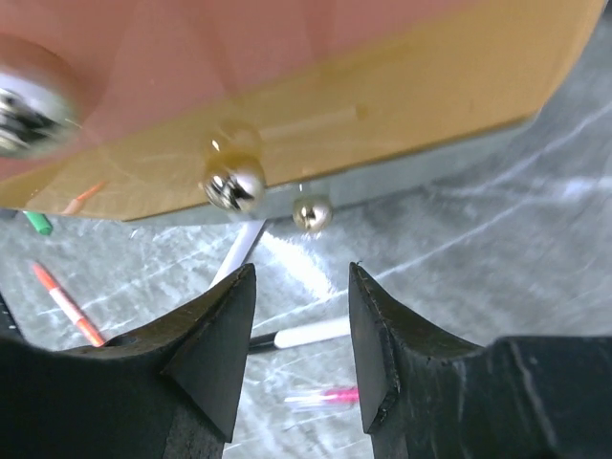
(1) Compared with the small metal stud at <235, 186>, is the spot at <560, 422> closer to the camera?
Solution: Yes.
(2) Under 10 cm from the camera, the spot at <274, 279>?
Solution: No.
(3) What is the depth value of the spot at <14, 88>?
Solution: 6.7 cm.
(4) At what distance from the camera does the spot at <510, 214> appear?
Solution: 22.4 cm.
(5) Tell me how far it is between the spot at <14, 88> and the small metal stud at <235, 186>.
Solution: 7.0 cm.
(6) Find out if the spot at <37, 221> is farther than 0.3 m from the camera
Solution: Yes.
